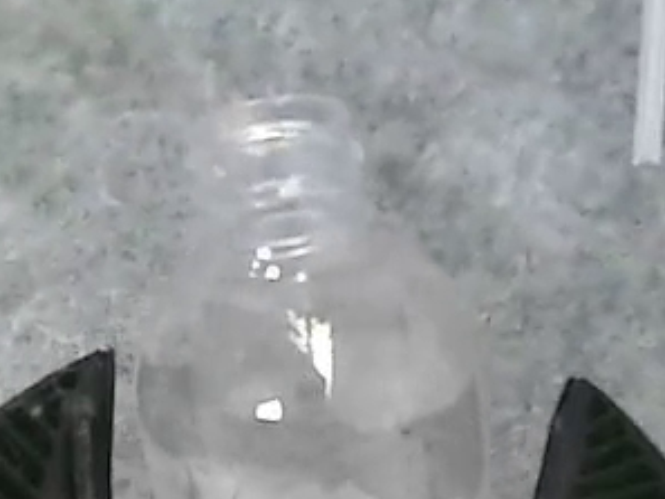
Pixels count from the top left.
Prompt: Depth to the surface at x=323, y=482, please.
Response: I'd say 5.5 in.

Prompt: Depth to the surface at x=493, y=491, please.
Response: I'd say 6.1 in.

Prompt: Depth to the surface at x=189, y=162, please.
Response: I'd say 5.3 in.

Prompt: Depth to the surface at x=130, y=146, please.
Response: I'd say 5.2 in.

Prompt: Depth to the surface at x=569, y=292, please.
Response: I'd say 5.9 in.

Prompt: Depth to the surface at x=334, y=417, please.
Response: I'd say 5.4 in.

